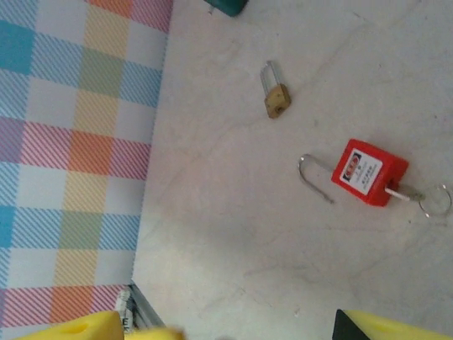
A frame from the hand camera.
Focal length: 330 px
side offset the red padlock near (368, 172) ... 0.107 meters right
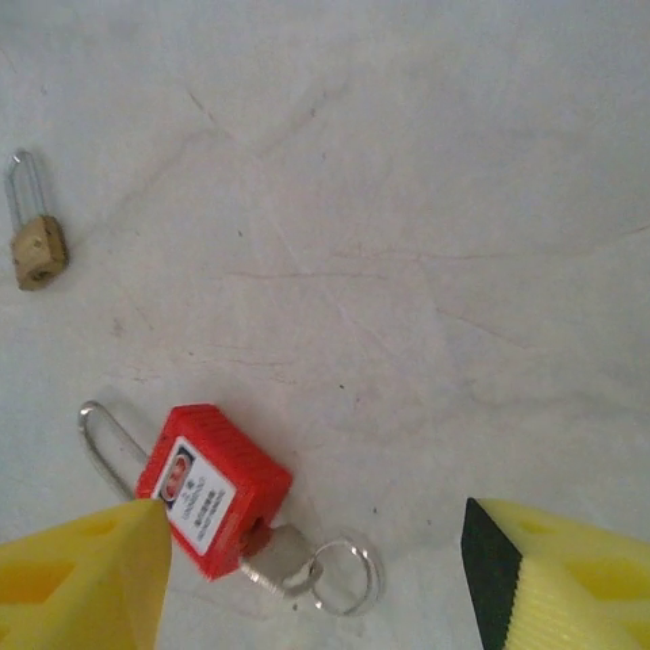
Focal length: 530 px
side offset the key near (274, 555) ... 0.012 meters left
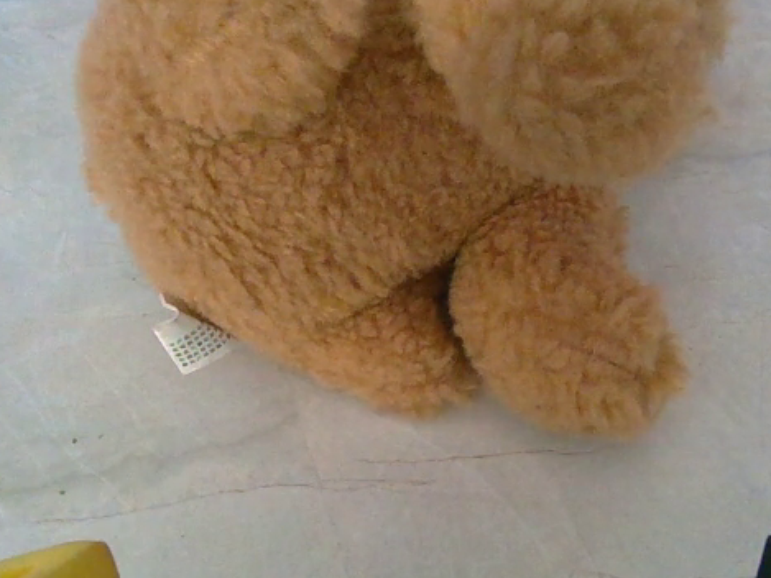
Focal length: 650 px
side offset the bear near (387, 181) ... 0.011 meters left
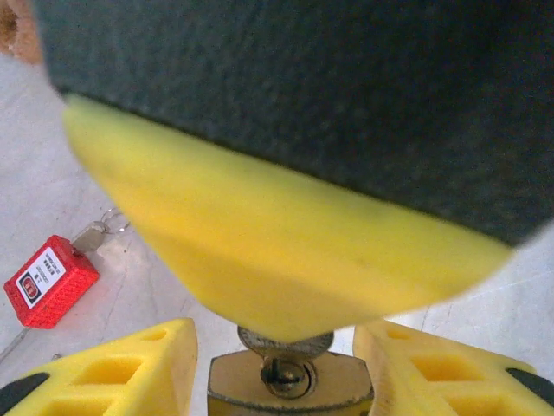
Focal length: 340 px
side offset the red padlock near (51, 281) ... 0.136 meters left
